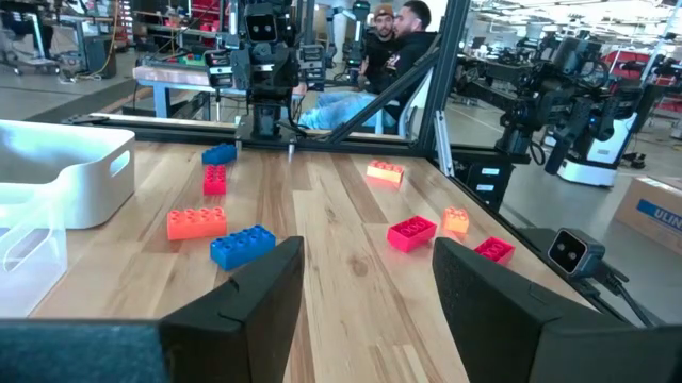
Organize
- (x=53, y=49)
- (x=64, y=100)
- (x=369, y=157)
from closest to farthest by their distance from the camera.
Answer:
(x=369, y=157) < (x=64, y=100) < (x=53, y=49)

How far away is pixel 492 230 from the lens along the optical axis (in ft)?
1.676

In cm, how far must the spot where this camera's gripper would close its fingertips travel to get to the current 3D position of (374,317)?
23.6

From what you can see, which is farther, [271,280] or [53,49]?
[53,49]

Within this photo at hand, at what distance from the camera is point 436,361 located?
0.287m

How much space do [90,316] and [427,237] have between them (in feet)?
1.203

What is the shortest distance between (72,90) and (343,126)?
4399mm

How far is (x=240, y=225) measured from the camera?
1.449 ft

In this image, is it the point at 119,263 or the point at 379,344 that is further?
the point at 119,263

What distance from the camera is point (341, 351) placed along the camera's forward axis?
0.284 meters

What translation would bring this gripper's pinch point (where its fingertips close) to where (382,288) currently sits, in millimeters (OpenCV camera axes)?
(30, 80, 252)

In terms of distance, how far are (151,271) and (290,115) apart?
452 millimetres

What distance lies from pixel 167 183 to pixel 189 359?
547 mm

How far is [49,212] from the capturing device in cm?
29.1

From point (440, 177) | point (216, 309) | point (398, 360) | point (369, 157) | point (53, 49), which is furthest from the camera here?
point (53, 49)

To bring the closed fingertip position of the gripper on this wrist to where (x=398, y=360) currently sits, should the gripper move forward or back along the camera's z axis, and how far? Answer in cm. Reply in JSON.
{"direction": "forward", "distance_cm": 17.3}

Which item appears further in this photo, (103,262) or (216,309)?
(103,262)

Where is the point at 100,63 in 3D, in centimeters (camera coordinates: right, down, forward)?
(-288.5, -156.6, 406.1)

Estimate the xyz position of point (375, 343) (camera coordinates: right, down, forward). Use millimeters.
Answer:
(28, 128, 296)

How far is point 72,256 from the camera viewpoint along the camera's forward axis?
1.138ft

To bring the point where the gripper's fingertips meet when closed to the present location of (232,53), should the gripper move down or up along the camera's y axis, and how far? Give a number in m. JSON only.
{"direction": "up", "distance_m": 0.233}

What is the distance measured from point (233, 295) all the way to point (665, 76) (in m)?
4.194

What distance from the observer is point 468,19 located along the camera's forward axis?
2.314 ft

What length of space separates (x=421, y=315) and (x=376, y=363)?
0.252ft

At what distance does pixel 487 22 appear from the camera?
3478 mm

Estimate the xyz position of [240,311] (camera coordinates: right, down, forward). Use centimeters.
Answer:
(-1.8, 2.1, 6.1)

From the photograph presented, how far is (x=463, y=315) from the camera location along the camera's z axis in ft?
0.289
